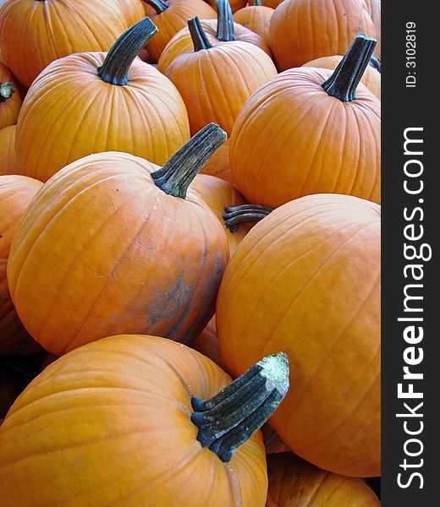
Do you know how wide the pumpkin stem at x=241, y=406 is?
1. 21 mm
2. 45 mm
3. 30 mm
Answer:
2
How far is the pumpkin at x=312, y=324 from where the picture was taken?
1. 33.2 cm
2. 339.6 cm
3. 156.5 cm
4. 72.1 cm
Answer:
4
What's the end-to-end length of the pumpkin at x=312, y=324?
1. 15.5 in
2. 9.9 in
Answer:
2
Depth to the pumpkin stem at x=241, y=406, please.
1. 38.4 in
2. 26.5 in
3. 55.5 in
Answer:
2
